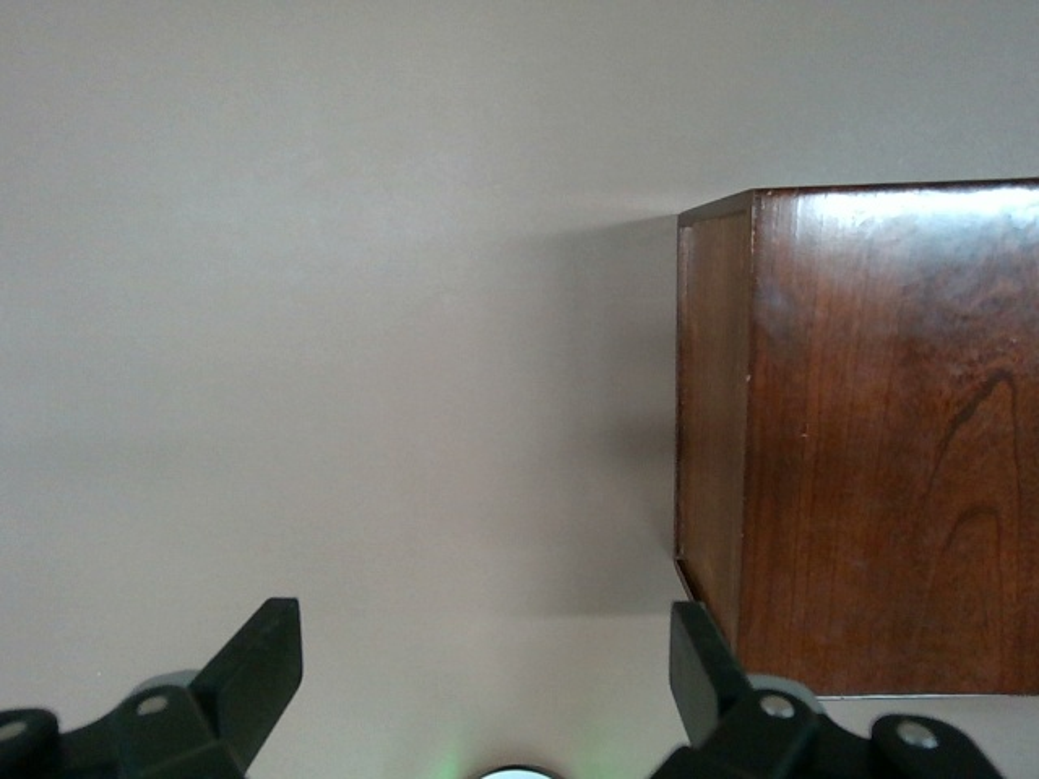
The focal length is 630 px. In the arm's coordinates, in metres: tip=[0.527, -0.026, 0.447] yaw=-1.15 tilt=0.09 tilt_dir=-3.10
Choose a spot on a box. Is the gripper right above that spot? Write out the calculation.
Box: pixel (877, 438)
Spot straight below the gripper: (529, 379)
Offset right in the picture: about 0.226 m
Offset up in the picture: about -0.009 m
Picture right, in the arm's axes = (cos(yaw), sin(yaw)) = (cos(-1.15), sin(-1.15)) = (0.408, -0.913)
Picture up, in the arm's axes = (-sin(yaw), cos(yaw)) = (0.913, 0.408)
Move = offset right * picture right + offset up * picture up = 0.226 * (0.408, -0.913) + (-0.009) * (0.913, 0.408) = (0.084, -0.210) m
Goal = tip + move = (0.527, -0.026) + (0.084, -0.210) = (0.611, -0.236) m
Distance to move = sqrt(0.084^2 + (-0.210)^2) = 0.226 m
Lined up (within 0.02 m)? 0.226 >= 0.02, so no
